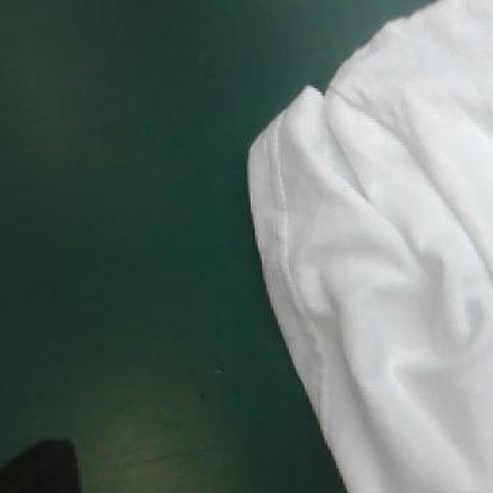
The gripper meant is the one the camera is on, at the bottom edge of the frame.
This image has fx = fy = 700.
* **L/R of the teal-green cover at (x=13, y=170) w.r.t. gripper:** left
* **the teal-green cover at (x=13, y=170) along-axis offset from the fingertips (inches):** 8.1
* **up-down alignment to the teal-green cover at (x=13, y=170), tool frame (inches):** 0.7 up
